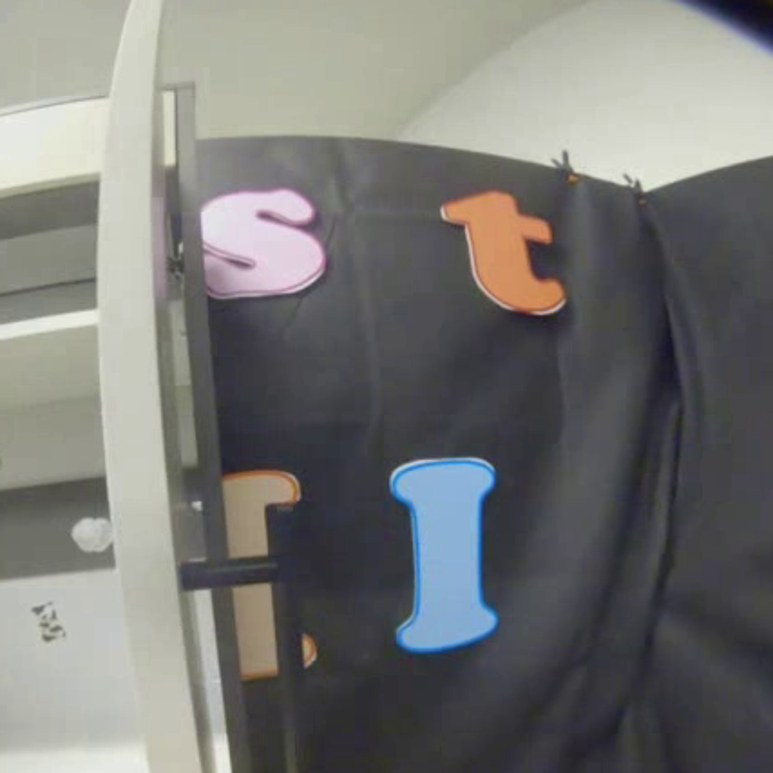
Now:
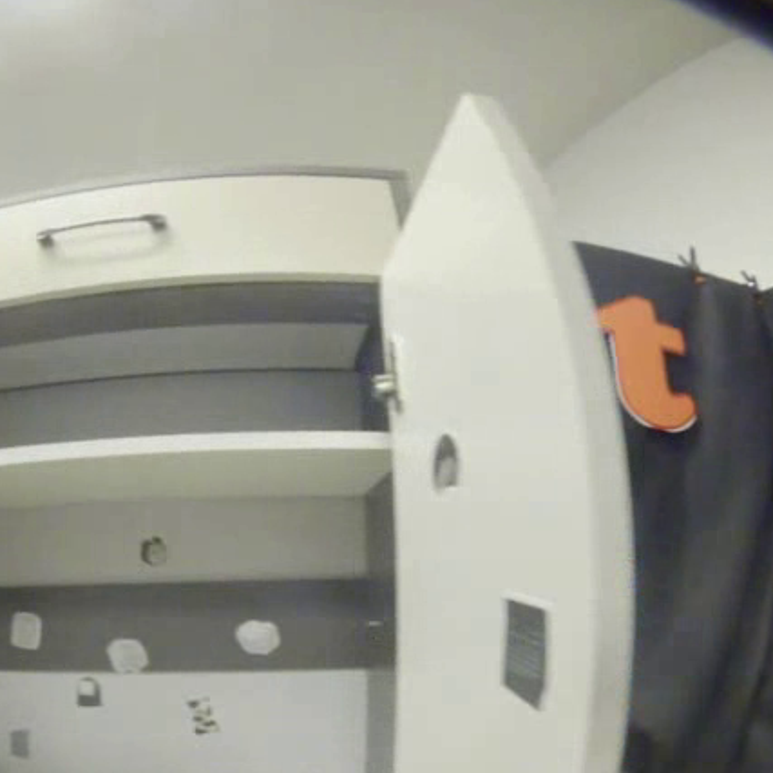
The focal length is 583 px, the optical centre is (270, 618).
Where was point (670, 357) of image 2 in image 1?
[534, 246]
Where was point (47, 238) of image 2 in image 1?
out of view
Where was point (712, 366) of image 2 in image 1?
[585, 256]
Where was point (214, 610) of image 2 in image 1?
[49, 513]
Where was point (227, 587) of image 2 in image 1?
[57, 488]
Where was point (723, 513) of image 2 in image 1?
[597, 388]
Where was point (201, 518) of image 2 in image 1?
[29, 426]
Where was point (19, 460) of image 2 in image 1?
out of view
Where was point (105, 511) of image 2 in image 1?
out of view
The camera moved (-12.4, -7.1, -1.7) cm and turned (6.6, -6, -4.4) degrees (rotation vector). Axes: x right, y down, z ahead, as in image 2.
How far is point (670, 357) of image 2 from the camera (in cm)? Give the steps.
Match in image 1: (534, 246)
Lens distortion: too large to triangulate
Estimated depth ~ 63.9 cm
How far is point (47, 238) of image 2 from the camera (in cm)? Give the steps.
Match in image 1: out of view, so can't triangulate
Estimated depth ~ 38.1 cm
